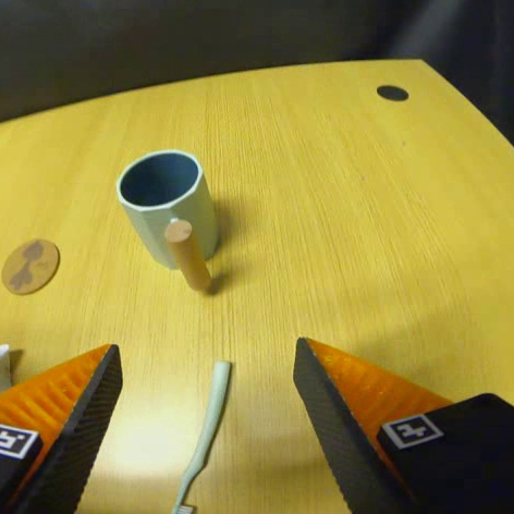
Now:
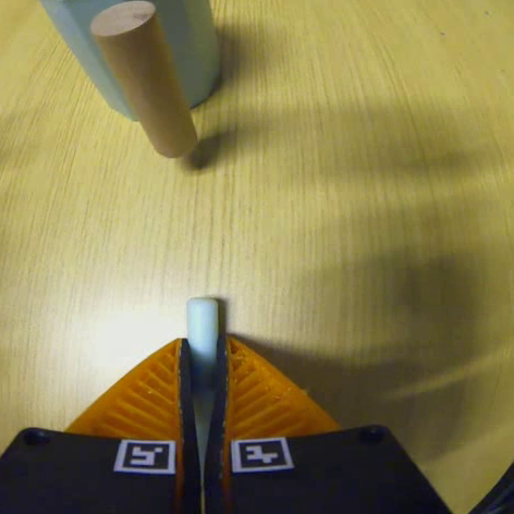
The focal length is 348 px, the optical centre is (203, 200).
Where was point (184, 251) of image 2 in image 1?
[210, 338]
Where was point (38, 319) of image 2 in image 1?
[125, 384]
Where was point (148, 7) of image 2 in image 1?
[189, 225]
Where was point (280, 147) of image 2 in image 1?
[258, 278]
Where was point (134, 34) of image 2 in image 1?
[185, 241]
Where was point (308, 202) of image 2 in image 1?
[275, 306]
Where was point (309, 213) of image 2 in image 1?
[276, 312]
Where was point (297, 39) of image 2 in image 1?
[265, 206]
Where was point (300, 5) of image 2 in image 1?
[266, 178]
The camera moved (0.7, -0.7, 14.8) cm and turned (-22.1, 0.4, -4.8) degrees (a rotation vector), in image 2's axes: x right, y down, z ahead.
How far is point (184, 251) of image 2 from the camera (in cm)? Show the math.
Match in image 1: (210, 338)
Lens distortion: too large to triangulate
Depth ≈ 16.1 cm
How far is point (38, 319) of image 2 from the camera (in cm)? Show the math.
Match in image 1: (125, 384)
Lens distortion: too large to triangulate
Depth ≈ 15.8 cm
